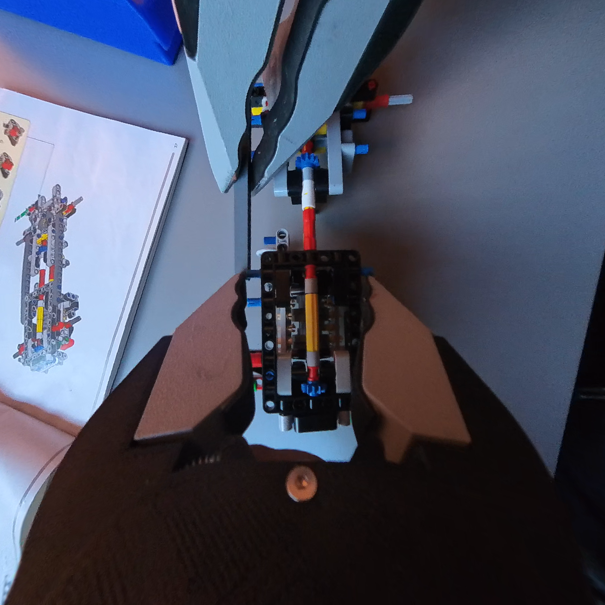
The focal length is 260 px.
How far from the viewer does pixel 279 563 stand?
0.134 ft

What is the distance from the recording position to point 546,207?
175 millimetres

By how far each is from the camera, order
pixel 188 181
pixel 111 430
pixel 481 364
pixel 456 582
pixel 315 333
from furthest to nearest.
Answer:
pixel 188 181
pixel 481 364
pixel 315 333
pixel 111 430
pixel 456 582

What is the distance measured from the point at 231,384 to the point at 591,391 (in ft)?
0.795

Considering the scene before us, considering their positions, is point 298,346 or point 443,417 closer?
point 443,417

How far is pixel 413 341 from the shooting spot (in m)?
0.088

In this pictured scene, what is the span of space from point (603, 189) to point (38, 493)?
17.14 inches

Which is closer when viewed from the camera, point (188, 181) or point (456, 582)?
point (456, 582)

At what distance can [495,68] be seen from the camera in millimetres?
181

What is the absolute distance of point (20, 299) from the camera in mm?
227

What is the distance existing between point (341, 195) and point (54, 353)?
0.269m

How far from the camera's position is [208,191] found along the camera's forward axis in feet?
0.688

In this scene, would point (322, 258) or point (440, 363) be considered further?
point (322, 258)

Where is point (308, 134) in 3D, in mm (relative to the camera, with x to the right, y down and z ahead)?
(3, -83, 128)

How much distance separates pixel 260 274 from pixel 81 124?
0.225 m

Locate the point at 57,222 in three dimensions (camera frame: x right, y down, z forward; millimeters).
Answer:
(-208, -69, 225)

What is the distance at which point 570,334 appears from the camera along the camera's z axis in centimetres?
17.2

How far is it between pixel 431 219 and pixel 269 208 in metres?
0.119

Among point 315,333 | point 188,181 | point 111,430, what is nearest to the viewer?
point 111,430

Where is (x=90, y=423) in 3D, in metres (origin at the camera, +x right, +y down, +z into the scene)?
(-0.052, 0.029, 0.064)

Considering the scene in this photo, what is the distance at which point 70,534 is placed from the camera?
0.047 metres

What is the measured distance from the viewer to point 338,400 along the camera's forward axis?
0.471 feet

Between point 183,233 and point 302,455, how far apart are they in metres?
0.196
